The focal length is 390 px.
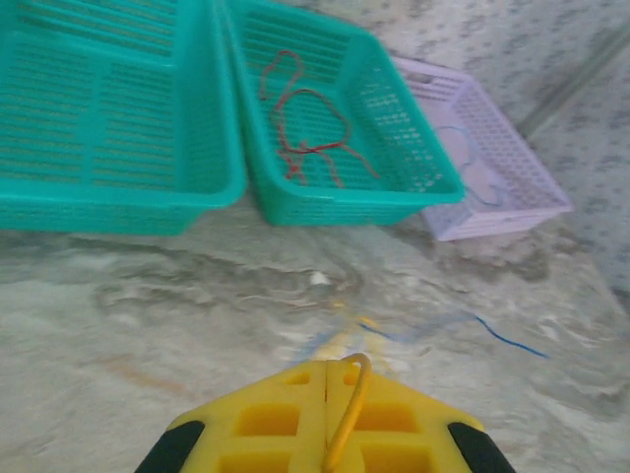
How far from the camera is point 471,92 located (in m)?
0.76

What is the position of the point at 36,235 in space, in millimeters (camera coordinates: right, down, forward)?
(-254, -2, 343)

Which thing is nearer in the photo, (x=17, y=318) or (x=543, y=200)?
(x=17, y=318)

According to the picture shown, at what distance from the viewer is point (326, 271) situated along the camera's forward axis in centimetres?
45.2

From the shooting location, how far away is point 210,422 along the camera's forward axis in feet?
0.21

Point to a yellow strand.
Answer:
(346,414)

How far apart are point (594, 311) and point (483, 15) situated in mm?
535

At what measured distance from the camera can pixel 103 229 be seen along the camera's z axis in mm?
356

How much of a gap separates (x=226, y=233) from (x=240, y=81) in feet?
0.54

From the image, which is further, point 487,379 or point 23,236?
point 487,379

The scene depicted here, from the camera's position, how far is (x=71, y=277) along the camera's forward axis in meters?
0.34

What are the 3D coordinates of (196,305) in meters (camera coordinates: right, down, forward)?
(-0.117, 0.065, 0.367)

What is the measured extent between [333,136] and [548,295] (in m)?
0.42

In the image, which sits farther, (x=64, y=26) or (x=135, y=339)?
(x=64, y=26)

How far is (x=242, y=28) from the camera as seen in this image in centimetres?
54.2

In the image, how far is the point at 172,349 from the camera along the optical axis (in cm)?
33.7

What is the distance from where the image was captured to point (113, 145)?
42.5cm

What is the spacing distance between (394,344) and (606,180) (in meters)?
0.65
